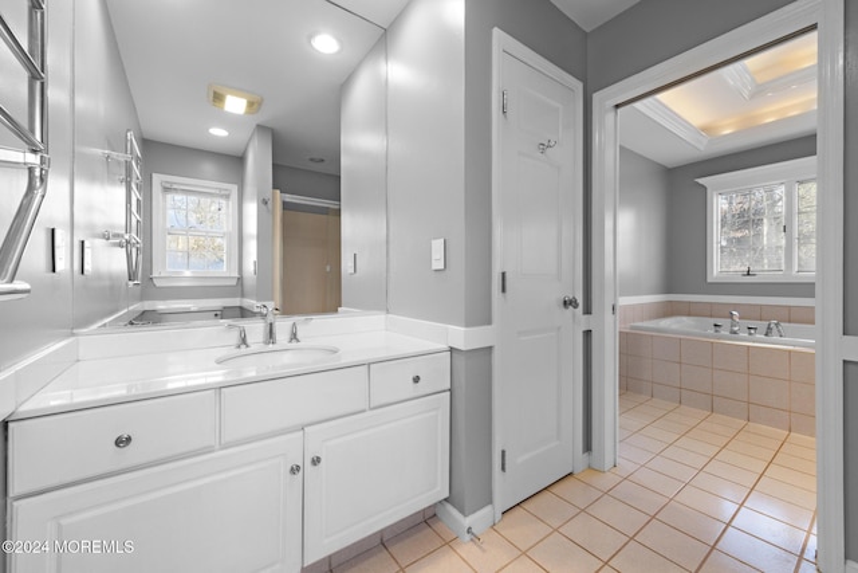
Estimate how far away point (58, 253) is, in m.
0.954
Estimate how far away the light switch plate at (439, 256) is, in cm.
154.0
